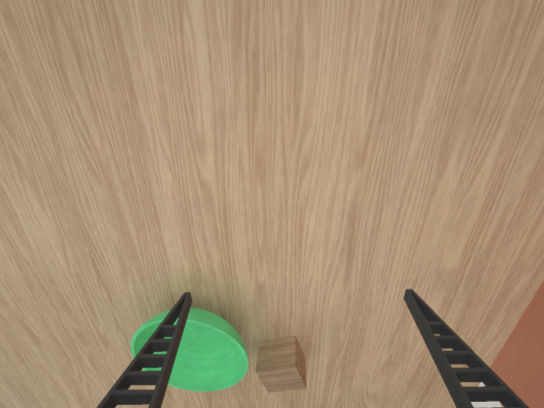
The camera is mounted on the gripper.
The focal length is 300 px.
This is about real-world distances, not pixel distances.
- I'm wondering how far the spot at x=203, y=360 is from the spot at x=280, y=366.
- 89 mm
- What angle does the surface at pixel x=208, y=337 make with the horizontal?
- 0 deg
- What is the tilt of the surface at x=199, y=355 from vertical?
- 56 deg
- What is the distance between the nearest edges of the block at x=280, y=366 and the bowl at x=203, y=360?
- 8 mm
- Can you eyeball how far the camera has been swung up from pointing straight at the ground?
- 30 deg
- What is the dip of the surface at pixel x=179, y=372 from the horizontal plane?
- 62 deg
